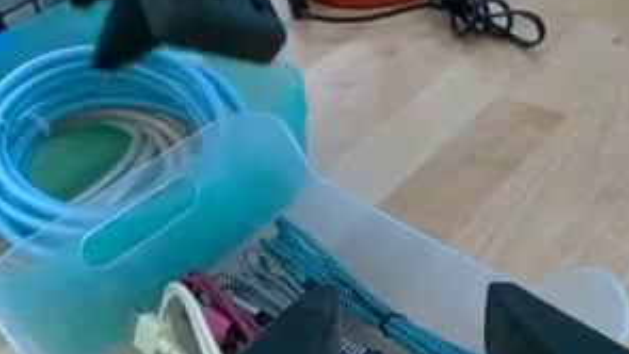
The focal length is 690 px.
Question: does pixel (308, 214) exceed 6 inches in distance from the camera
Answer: yes

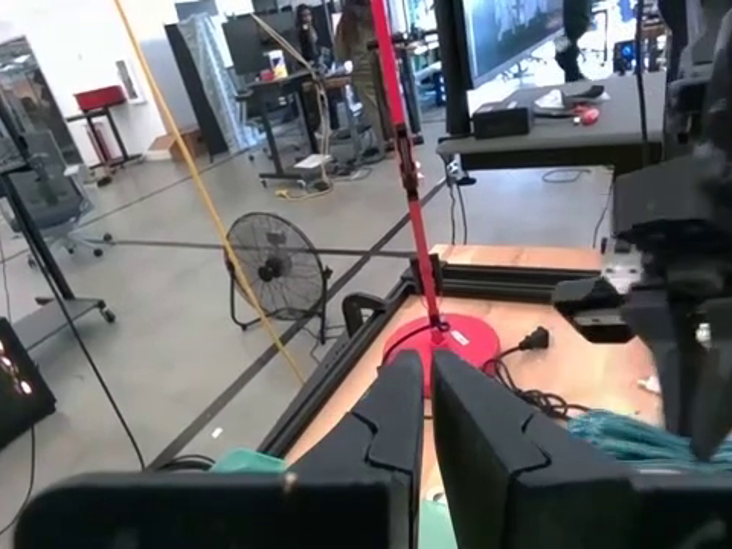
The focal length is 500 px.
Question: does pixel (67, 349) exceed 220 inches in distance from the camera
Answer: no

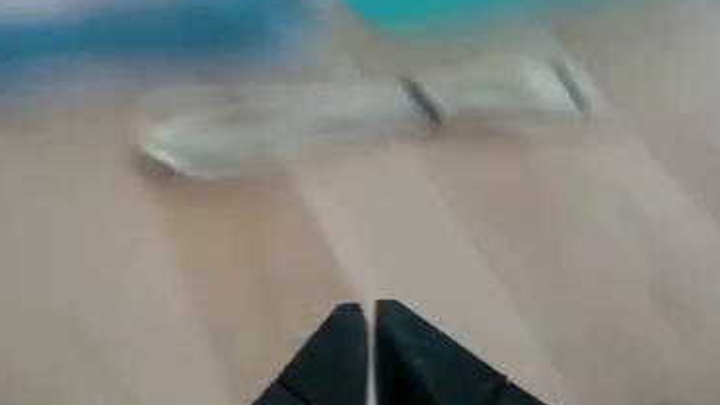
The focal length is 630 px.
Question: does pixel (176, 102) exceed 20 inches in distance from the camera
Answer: no

